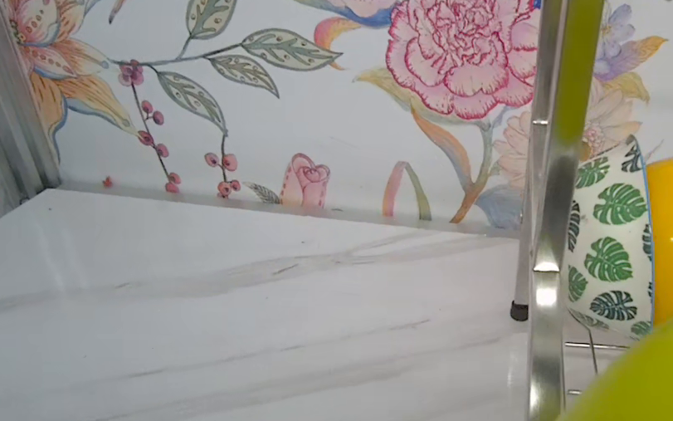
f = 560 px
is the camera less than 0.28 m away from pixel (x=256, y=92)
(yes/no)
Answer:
No
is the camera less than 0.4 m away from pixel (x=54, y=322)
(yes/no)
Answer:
No
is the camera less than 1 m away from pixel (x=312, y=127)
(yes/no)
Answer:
Yes
